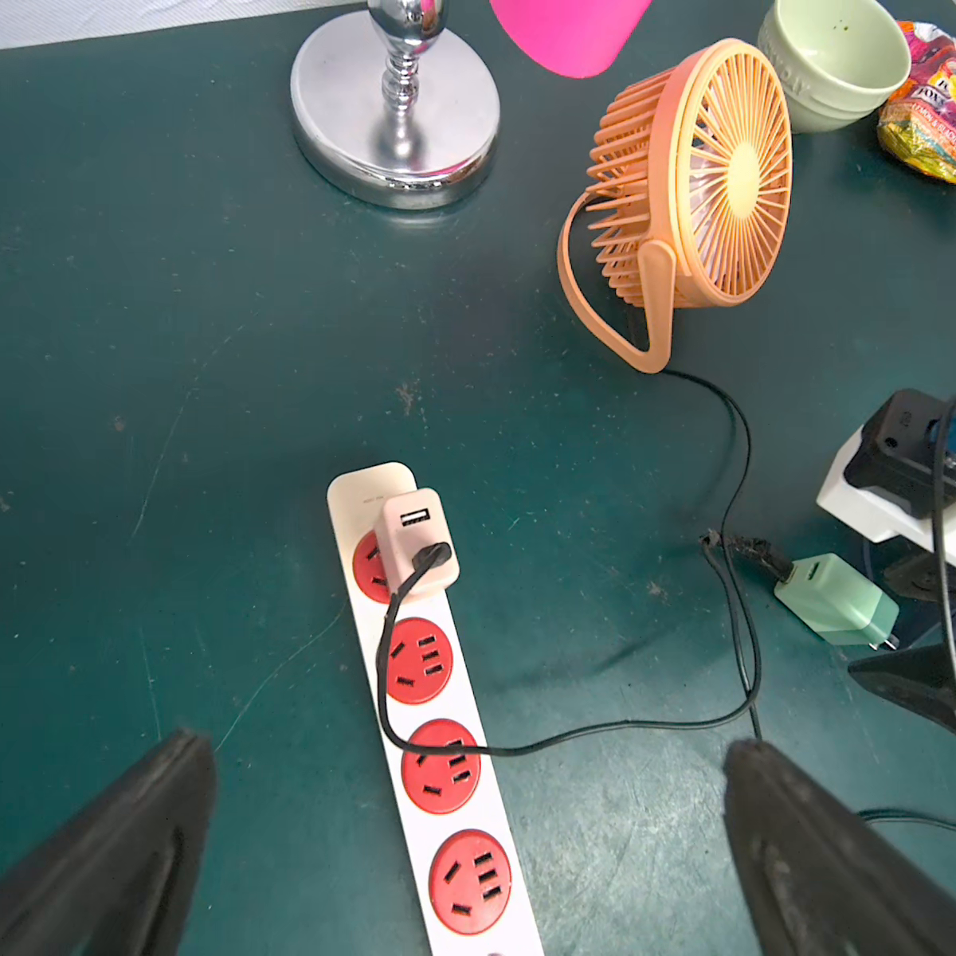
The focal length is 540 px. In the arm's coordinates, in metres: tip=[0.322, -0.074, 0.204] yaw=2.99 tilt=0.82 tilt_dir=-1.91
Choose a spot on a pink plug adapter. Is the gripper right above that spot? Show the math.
Pink plug adapter: pixel (411, 519)
Where the gripper would land: (405, 705)
Gap right in the image ≈ -0.004 m
Gap up in the image ≈ 0.069 m
Image right, in the arm's axes = (cos(yaw), sin(yaw)) = (cos(2.99), sin(2.99)) = (-0.989, 0.151)
Image up, in the arm's axes = (-sin(yaw), cos(yaw)) = (-0.151, -0.989)
Move = gap right * image right + gap up * image up = -0.004 * (-0.989, 0.151) + 0.069 * (-0.151, -0.989) = (-0.006, -0.069) m
New position = tip + move = (0.322, -0.074) + (-0.006, -0.069) = (0.316, -0.143) m
Length of the move = sqrt((-0.006)^2 + (-0.069)^2) = 0.069 m
Lined up (within 0.02 m)? 0.069 >= 0.02, so no
